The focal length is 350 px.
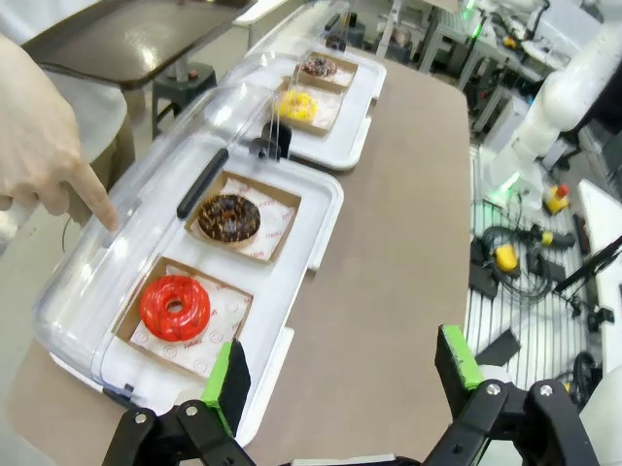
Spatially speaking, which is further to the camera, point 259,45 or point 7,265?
point 7,265

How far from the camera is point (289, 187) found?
58.2cm

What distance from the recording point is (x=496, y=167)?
91.1cm

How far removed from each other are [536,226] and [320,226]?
664 mm

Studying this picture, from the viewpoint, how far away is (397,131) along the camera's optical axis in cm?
74.9

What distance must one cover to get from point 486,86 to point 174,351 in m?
2.763

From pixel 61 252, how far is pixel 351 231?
1.444 metres

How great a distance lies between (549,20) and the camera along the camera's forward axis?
5.145 ft

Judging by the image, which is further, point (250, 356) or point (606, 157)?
point (606, 157)

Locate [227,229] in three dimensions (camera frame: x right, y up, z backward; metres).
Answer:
(-0.117, 0.011, -0.489)

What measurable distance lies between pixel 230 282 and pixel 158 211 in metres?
0.187

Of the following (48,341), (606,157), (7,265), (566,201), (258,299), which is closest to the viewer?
(48,341)

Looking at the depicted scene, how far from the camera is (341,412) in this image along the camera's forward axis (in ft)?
1.374

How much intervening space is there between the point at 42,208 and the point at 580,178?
3.969 metres

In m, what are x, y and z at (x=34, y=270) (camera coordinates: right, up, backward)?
(-1.276, -0.152, -1.268)

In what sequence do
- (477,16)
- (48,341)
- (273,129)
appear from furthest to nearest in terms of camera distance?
(477,16) > (273,129) > (48,341)

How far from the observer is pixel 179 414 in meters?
0.098

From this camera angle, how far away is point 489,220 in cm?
86.0

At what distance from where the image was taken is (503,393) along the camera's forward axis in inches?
3.53

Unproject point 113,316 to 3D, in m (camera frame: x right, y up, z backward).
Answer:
(-0.173, -0.069, -0.270)

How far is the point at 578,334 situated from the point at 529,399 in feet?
3.010

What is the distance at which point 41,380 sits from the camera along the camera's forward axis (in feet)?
1.142

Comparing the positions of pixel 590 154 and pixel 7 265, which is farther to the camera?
pixel 590 154
